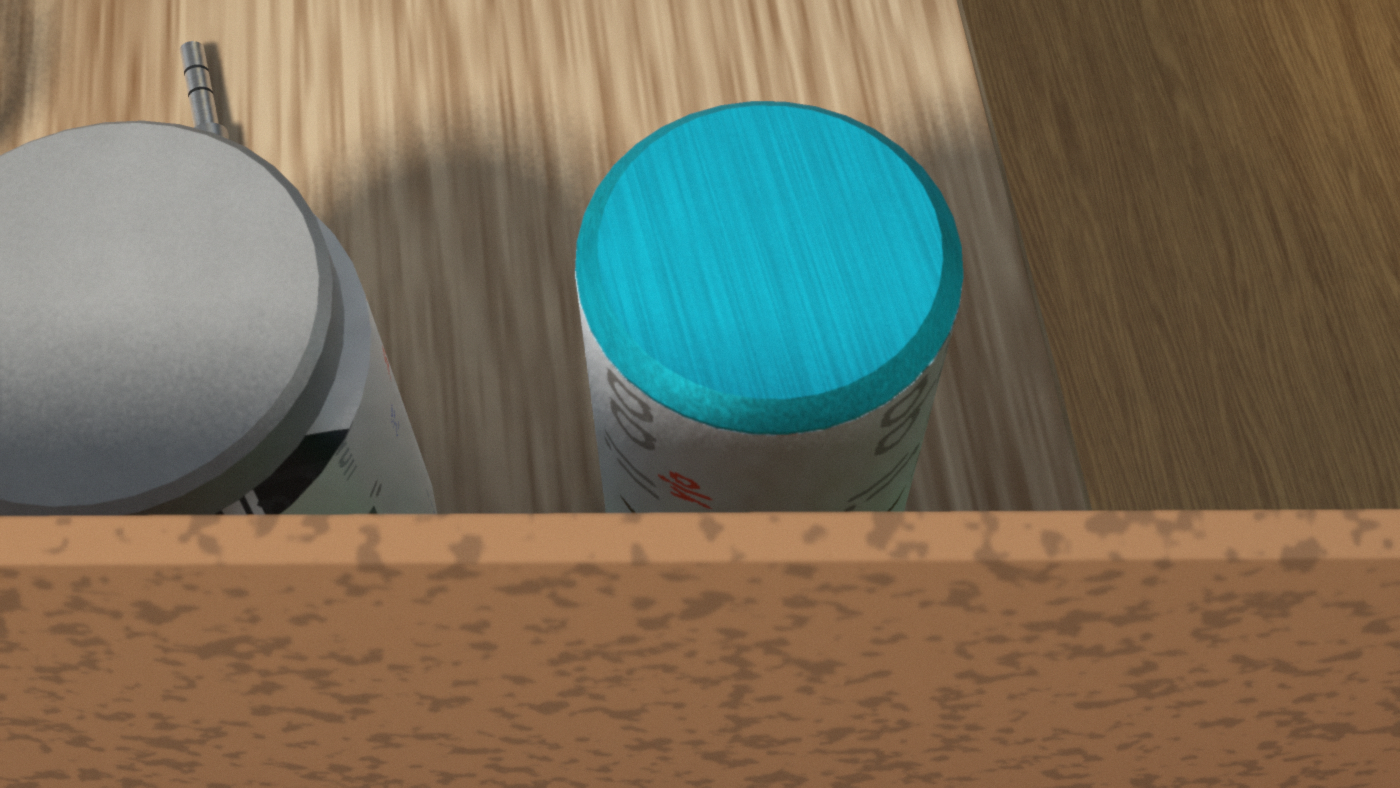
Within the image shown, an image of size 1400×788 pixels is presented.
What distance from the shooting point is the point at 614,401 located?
0.29 meters

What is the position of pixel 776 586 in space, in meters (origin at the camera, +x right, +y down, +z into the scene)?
(0.007, 0.018, 0.158)

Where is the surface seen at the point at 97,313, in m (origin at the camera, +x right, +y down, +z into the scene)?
(-0.103, -0.014, 0.287)

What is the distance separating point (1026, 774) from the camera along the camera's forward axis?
221mm

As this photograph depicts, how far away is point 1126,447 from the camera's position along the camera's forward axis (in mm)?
1178

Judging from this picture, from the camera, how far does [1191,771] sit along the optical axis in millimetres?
220

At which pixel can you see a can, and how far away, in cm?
(765, 314), 27.7 cm

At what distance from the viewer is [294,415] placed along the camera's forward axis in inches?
11.17

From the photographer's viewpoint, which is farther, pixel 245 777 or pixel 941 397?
pixel 941 397

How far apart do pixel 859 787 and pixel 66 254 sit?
0.545 ft

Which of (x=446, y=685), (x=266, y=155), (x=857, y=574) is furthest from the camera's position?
(x=266, y=155)

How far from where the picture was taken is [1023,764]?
21.6cm

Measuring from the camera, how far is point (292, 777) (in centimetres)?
22.0

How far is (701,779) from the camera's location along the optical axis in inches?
8.74

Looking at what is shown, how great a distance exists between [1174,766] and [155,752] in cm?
12.9

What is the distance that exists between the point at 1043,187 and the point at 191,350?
1.06 metres

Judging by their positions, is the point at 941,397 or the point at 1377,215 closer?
the point at 941,397

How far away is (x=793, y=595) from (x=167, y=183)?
0.18m
